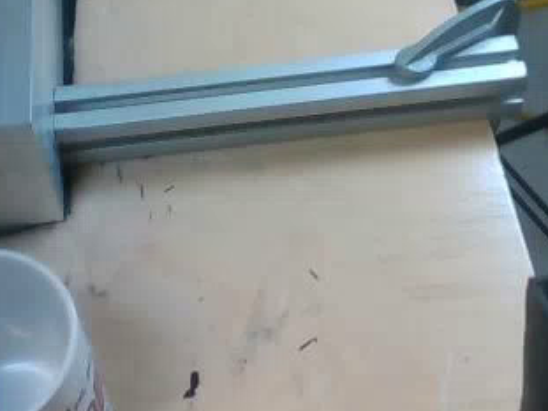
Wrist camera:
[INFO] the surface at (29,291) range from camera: 17in
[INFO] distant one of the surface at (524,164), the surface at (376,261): the surface at (524,164)
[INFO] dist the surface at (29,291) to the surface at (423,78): 9in
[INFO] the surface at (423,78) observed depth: 21in
